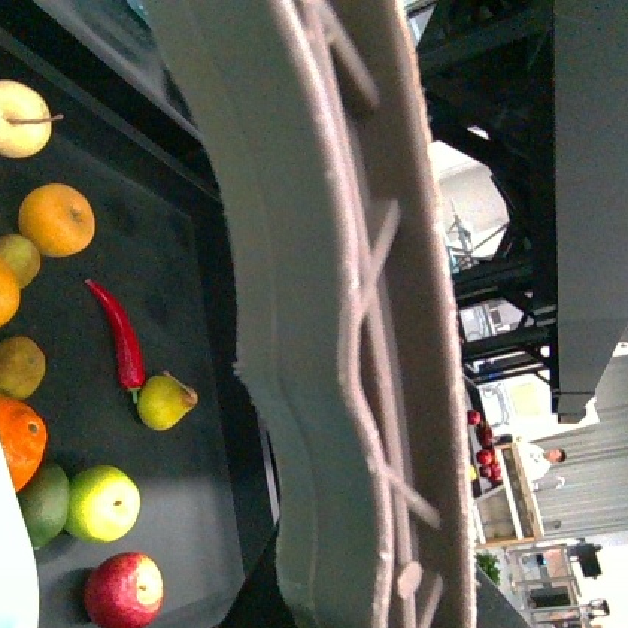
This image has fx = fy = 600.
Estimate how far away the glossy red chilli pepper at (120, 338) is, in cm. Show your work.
Actual size ≈ 14.2 cm
Edge pixels: (102, 285), (138, 388)
Size in the image = √((138 - 102)² + (388 - 285)²) = 109 px
Depth = focal length × actual size / size in the image = 600 × 14.2 / 109 = 78.2 cm
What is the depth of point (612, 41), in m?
0.26
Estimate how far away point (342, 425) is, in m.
0.06
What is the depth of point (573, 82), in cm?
29.4
